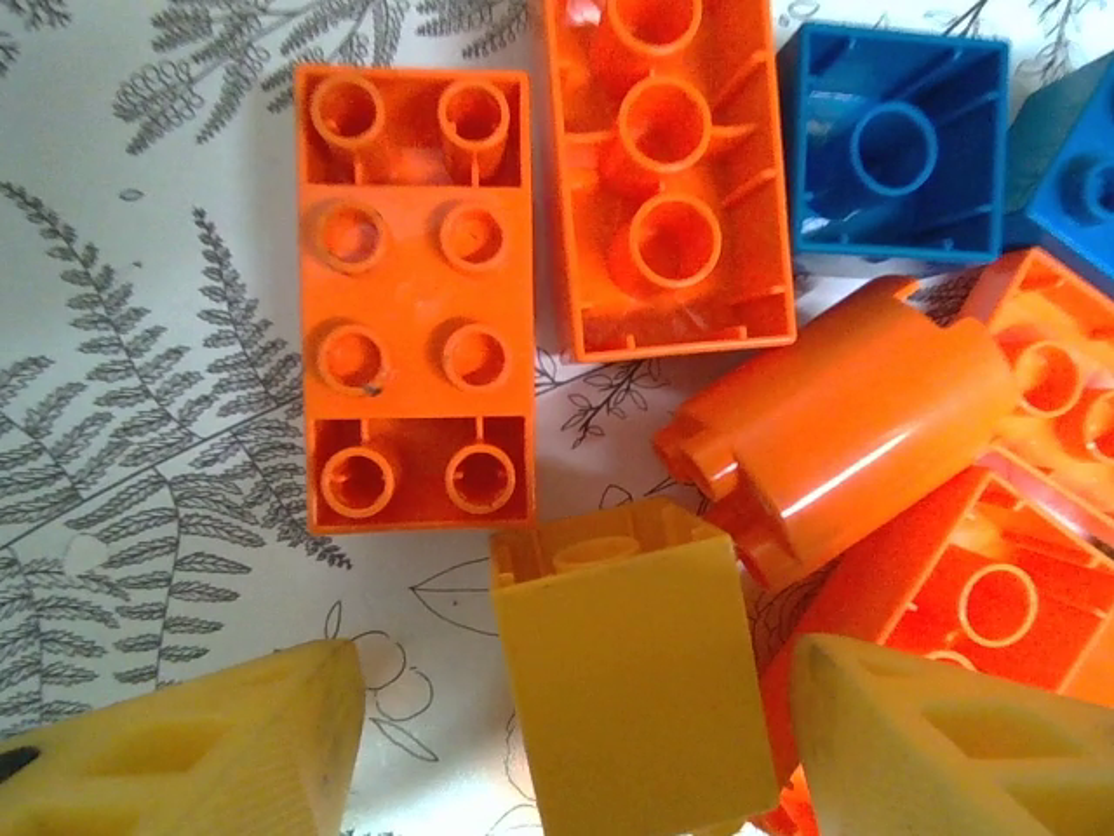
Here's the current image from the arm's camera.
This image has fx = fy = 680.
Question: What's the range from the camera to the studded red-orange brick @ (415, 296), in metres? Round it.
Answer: 0.09

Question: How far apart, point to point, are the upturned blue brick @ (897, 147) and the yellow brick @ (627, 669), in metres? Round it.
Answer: 0.09

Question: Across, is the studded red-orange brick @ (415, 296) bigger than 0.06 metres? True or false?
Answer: false

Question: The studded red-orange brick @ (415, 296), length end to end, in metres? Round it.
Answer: 0.06

